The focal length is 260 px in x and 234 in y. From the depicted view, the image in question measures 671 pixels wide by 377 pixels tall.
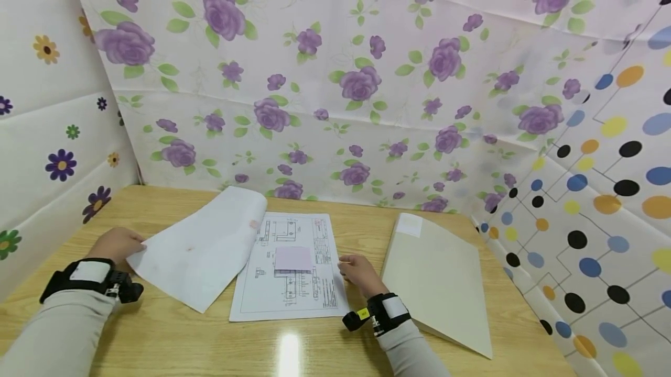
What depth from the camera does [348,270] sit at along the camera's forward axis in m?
0.492

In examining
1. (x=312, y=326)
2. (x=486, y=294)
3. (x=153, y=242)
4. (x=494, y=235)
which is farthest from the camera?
(x=494, y=235)

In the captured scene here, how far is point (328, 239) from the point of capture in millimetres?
648

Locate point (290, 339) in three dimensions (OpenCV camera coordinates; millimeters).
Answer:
(-80, 286, 440)

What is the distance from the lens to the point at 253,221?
0.600m

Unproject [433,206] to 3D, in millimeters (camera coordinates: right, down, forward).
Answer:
(307, 59, 819)

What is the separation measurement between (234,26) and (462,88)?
0.507 m

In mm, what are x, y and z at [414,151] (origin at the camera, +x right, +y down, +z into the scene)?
(205, -111, 682)

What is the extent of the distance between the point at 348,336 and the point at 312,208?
14.65 inches

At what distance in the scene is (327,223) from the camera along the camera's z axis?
27.06 inches

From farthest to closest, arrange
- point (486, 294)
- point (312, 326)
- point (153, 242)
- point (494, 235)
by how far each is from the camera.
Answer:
1. point (494, 235)
2. point (486, 294)
3. point (153, 242)
4. point (312, 326)

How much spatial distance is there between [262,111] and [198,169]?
0.819 ft

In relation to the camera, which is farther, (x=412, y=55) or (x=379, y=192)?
(x=379, y=192)

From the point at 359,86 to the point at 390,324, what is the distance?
0.513 m

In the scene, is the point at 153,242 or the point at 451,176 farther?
the point at 451,176

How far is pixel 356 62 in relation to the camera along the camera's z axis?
1.729 feet

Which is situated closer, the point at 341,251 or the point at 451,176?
the point at 341,251

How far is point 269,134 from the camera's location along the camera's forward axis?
0.621 m

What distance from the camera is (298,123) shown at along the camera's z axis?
0.608m

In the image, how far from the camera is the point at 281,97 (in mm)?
567

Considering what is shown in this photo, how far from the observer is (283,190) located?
0.732 meters

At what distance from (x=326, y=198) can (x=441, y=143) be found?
1.182ft

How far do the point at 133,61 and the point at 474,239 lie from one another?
0.946 meters
